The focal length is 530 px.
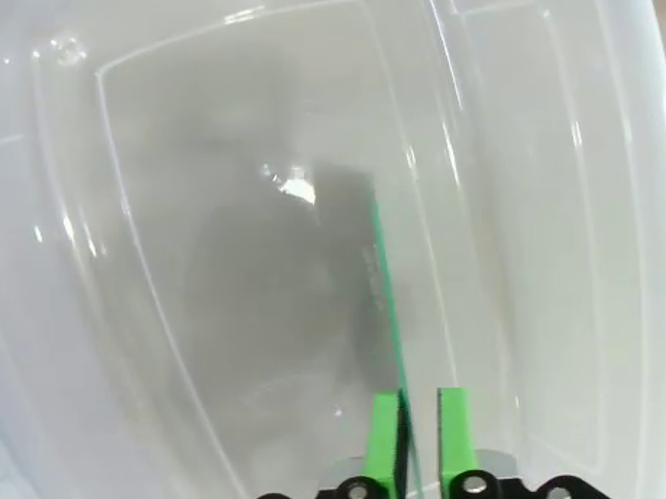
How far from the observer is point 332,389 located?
232 millimetres

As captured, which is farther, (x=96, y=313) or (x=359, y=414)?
(x=359, y=414)

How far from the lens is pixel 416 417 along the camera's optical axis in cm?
24.1

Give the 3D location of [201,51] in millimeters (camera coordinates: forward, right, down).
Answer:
(195, -53, -79)

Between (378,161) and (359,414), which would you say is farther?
(359,414)

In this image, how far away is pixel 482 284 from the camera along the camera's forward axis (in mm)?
235

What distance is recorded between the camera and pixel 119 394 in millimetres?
215

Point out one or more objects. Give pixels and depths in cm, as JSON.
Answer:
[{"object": "PCB", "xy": [388, 300], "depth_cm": 22.5}]

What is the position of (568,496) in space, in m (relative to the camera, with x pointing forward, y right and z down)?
(0.088, 0.046, 0.049)

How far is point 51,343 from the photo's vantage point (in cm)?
20.6

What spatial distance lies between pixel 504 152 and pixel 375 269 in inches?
2.96

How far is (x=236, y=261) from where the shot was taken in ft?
0.702

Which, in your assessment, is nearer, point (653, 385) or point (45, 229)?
point (653, 385)

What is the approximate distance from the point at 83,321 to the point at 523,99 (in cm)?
19.9

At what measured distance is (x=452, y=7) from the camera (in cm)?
20.8

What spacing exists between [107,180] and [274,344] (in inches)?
3.88

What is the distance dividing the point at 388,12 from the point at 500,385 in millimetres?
184

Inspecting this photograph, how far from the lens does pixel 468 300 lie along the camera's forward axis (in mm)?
235
